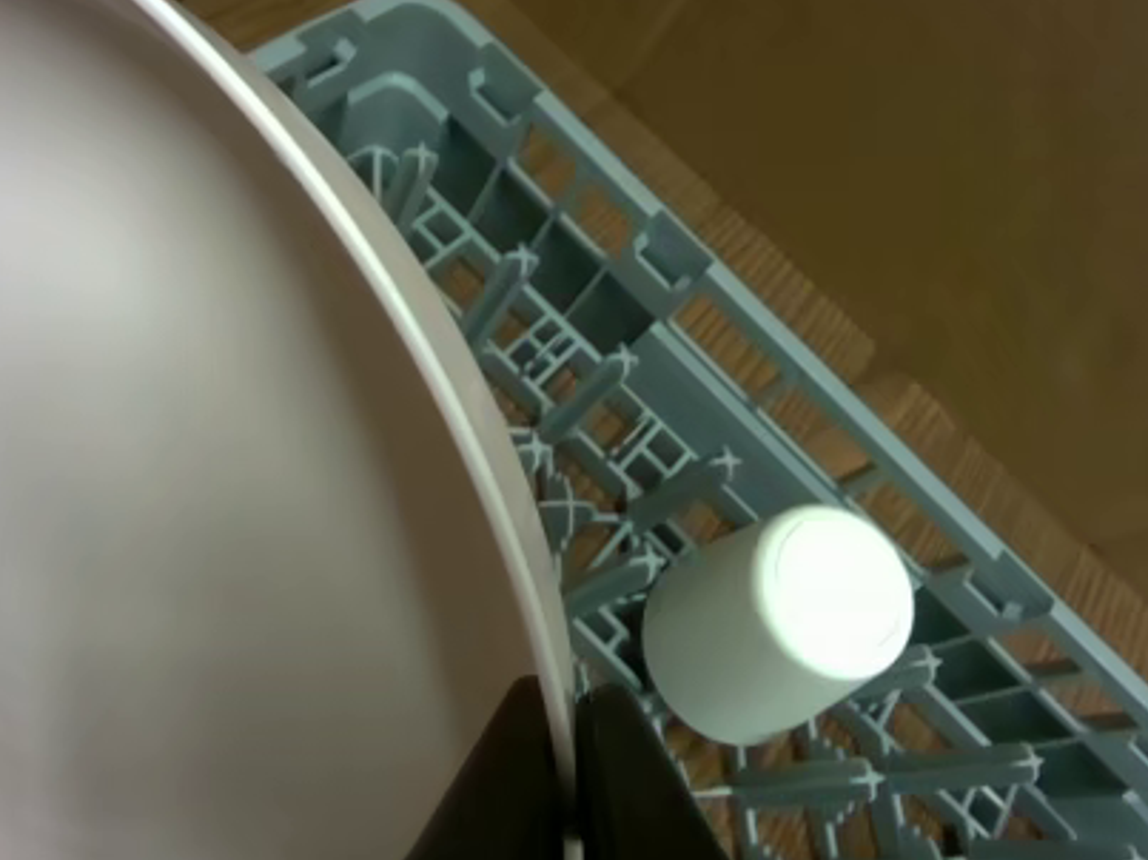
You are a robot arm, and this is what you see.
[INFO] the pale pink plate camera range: 125 mm.
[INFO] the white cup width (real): 65 mm.
